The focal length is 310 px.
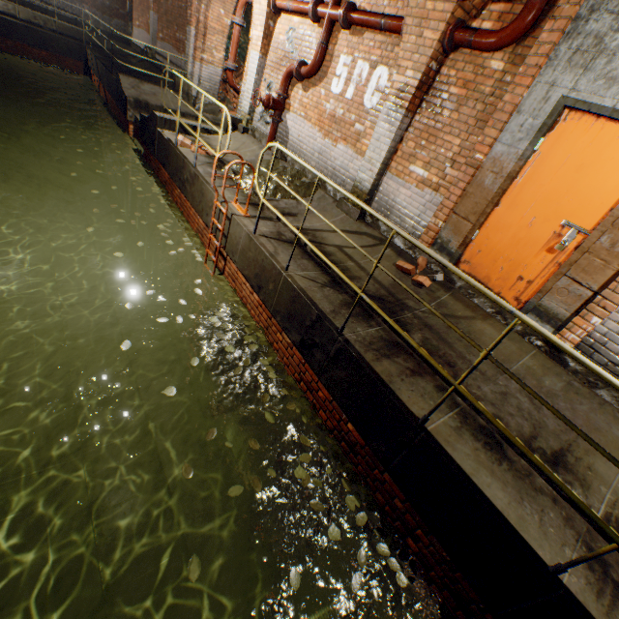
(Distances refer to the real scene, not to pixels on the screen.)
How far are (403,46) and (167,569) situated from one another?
30.0 ft

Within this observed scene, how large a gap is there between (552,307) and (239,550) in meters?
6.19

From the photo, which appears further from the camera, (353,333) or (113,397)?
(113,397)

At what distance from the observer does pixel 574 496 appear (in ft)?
6.63

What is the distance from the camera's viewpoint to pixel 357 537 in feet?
12.2

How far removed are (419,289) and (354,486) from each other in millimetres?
2794

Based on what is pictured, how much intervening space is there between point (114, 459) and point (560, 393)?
7610mm

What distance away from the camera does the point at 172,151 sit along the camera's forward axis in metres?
6.99

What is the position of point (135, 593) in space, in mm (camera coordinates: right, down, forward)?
(-2763, 4518, 4926)

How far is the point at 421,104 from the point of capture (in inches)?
189

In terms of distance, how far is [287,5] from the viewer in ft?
21.8

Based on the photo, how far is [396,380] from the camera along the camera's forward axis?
10.5 feet

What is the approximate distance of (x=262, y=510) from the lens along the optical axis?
5.62m

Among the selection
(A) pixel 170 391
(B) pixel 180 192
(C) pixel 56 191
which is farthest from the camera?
(C) pixel 56 191

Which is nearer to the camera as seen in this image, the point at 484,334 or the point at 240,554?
the point at 484,334

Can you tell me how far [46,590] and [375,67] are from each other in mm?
10006

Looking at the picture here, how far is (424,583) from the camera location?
119 inches

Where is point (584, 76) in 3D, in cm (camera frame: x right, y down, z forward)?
(294, -249, 331)

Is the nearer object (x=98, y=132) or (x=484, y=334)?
(x=484, y=334)

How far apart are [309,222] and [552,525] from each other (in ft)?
16.3

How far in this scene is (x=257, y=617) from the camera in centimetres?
488

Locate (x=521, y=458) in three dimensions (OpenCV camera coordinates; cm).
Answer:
(202, 142, 295)

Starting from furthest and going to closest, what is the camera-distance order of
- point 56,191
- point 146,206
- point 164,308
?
1. point 56,191
2. point 146,206
3. point 164,308
